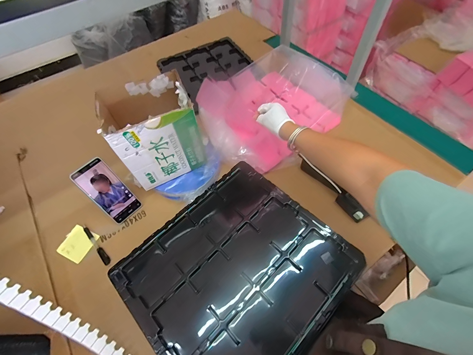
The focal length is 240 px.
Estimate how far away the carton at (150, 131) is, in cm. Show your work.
Edge pixels: (130, 82), (164, 183)
Actual size parallel to the image plane ≈ 26.1 cm
Size in the image = √((164 - 130)² + (183 - 82)²) = 107 px
Distance from the camera = focal length × actual size / size in the image = 240 × 26.1 / 107 = 58.5 cm
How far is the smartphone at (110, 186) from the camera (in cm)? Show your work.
Edge pixels: (83, 165), (129, 216)
Actual size parallel to the image plane ≈ 16.9 cm
Size in the image = √((129 - 83)² + (216 - 165)²) = 69 px
Distance from the camera = focal length × actual size / size in the image = 240 × 16.9 / 69 = 58.8 cm
